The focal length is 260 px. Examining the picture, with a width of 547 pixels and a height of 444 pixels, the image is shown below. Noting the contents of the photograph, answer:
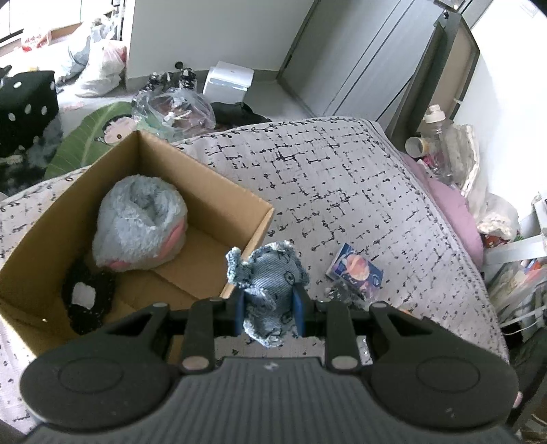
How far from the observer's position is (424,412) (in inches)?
1.44

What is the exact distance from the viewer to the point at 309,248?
1.047 ft

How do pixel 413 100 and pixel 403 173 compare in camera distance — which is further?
pixel 413 100

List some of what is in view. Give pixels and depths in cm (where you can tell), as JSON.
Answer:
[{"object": "blue denim plush toy", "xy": [270, 283], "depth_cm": 13.1}, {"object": "open cardboard box", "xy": [239, 191], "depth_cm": 21.1}, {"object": "black dotted cube", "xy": [23, 102]}, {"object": "pink pillow", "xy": [448, 211], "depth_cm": 51.2}, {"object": "white box", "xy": [229, 78], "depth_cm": 101.5}, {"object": "fluffy grey-and-pink plush", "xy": [140, 222], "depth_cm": 18.4}]

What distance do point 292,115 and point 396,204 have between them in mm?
1027

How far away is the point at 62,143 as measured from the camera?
0.705 meters

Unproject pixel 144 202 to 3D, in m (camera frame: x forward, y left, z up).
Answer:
(0.206, 0.111, 0.023)

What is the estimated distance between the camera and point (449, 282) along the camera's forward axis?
38.3 centimetres

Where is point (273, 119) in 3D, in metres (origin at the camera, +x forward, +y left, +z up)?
(1.196, -0.015, 0.546)

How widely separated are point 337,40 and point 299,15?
0.284 meters

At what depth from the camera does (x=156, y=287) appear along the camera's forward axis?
22.6 centimetres

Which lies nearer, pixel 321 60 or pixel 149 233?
pixel 149 233

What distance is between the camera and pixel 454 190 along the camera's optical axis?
1.749 ft

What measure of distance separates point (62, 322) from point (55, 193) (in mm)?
152

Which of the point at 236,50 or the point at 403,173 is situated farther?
the point at 236,50

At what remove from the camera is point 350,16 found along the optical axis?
868 mm

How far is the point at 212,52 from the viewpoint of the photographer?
1.040 metres

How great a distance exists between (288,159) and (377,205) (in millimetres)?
166
